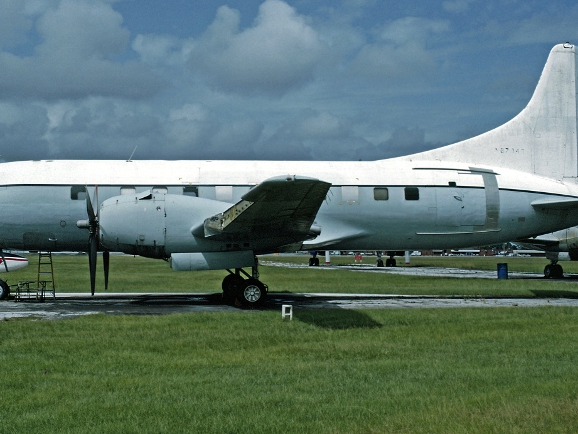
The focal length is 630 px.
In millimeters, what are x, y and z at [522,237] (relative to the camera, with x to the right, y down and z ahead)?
(8665, 746, 23560)

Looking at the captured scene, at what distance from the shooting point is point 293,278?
37156 mm

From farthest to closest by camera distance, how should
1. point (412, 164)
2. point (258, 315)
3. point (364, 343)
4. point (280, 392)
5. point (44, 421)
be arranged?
point (412, 164), point (258, 315), point (364, 343), point (280, 392), point (44, 421)

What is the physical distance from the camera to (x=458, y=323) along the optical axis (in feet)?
51.5

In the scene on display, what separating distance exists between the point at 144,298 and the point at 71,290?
7.19 metres

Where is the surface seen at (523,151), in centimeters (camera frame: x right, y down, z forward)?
(902, -254, 2443)

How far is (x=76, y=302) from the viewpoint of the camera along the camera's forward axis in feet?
70.7

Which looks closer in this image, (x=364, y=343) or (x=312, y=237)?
(x=364, y=343)

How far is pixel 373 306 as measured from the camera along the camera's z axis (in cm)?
1971

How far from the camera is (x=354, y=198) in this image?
21.8 meters

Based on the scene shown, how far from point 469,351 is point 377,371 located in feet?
8.84

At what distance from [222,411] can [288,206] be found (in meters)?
9.85

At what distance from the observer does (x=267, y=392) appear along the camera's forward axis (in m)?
8.66

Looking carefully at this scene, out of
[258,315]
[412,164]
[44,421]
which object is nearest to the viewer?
[44,421]

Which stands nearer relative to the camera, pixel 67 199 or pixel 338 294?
pixel 67 199

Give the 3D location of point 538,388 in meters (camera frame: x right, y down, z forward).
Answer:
(3.41, 2.34, 8.67)

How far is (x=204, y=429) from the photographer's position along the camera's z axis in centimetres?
689

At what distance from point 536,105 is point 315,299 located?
37.9 feet

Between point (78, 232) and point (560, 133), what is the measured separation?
18.2m

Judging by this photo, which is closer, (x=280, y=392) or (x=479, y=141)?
(x=280, y=392)

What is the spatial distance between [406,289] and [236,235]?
12.7 metres

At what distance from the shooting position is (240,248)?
19.0 metres

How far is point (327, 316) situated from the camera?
16.5 meters
